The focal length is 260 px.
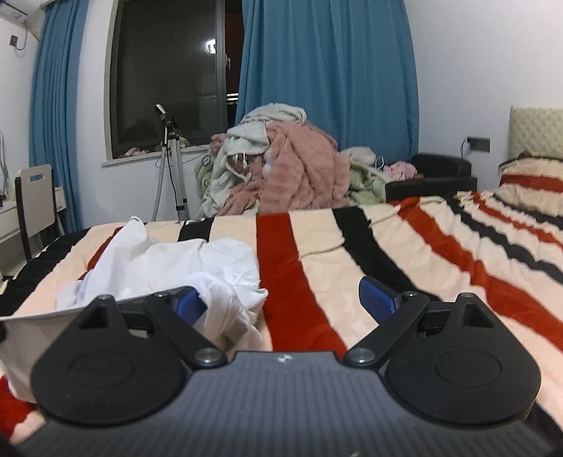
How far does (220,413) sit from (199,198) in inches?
63.91

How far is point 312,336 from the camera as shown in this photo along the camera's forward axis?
30.3 centimetres

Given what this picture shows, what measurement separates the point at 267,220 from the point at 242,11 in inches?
70.73

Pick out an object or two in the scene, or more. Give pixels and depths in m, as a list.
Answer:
- striped bed (387, 253): 0.517 m

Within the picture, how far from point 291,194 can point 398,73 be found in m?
1.389

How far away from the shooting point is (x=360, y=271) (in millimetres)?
470

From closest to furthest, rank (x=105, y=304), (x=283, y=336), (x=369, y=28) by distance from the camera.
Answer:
(x=105, y=304)
(x=283, y=336)
(x=369, y=28)

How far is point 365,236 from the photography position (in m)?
0.588

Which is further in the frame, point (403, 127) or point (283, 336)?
point (403, 127)

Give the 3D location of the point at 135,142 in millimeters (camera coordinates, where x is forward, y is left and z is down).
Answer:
(1605, 1091, -557)

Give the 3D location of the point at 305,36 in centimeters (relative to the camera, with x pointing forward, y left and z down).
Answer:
(147.6, -13.4, -126.0)

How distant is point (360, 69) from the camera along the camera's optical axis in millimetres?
1602

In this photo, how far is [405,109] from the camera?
1.729m

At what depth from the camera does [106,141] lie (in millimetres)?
1488

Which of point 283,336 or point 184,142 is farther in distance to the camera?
point 184,142

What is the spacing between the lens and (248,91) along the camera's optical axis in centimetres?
151.6

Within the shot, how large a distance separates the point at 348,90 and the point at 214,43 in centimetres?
103.4

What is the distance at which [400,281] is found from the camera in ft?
1.375
